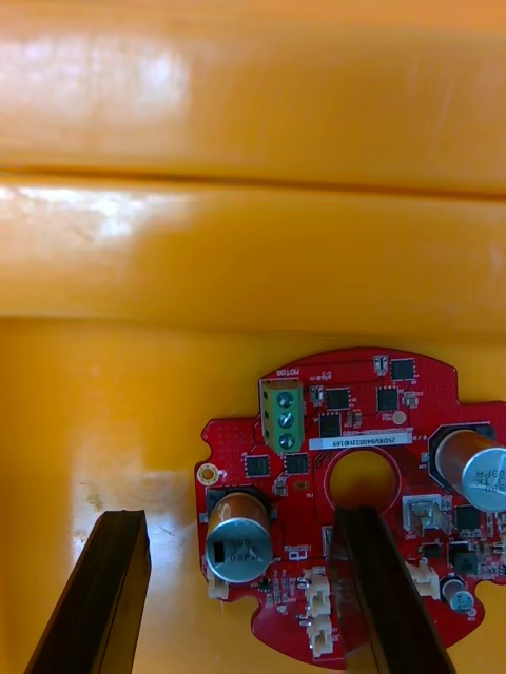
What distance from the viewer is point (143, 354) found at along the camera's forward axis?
0.113 meters

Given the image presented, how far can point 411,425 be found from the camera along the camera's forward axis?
112 mm

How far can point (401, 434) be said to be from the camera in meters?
0.112

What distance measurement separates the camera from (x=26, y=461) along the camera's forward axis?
11.9 cm

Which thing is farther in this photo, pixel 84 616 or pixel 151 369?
pixel 151 369

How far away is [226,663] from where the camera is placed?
0.134m

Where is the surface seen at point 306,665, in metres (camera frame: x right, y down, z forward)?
(0.021, 0.111, 0.134)

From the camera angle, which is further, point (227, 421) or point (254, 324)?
point (227, 421)

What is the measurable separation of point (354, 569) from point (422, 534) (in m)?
0.042

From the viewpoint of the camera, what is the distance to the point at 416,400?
11.1cm

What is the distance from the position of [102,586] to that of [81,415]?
0.048m

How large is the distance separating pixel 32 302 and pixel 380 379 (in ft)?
0.300

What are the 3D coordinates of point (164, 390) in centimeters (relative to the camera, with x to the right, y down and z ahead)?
(-2.2, 1.8, 11.5)

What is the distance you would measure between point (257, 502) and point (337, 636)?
0.045 metres

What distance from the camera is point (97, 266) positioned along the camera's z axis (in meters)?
0.044

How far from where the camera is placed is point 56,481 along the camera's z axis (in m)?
0.120

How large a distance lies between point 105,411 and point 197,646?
0.276 ft

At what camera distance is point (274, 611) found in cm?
11.5

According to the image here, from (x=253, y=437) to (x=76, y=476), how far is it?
2.12 inches

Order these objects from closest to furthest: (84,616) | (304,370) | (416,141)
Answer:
1. (416,141)
2. (84,616)
3. (304,370)

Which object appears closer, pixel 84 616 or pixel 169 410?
pixel 84 616

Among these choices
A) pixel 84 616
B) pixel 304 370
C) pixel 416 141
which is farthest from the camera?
pixel 304 370

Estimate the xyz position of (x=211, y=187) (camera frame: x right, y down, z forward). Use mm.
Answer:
(-3, -14, 43)
